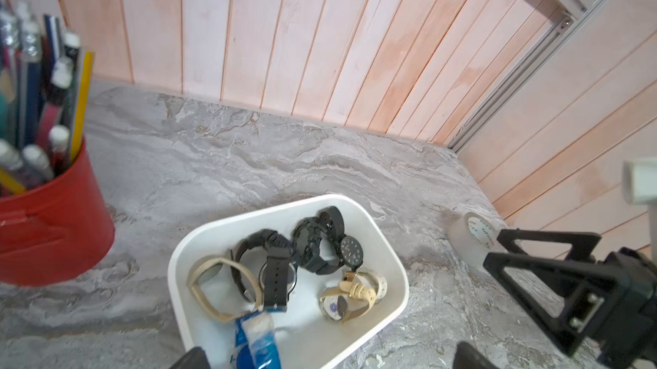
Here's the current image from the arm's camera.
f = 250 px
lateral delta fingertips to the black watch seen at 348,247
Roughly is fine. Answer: Right by 1 inch
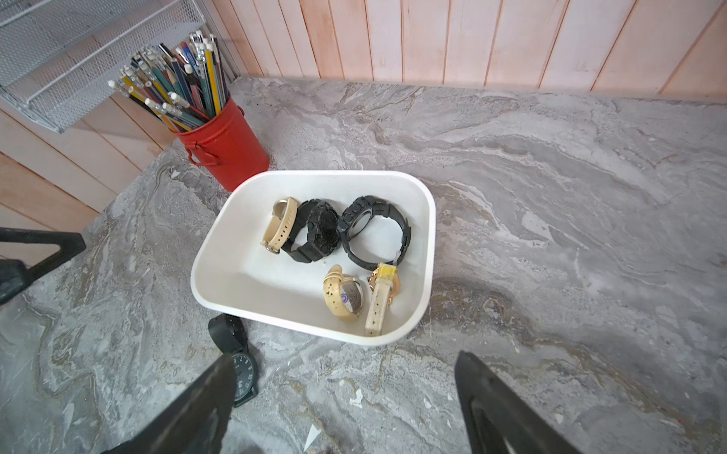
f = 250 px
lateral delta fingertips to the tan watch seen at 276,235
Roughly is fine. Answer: Left by 3 inches
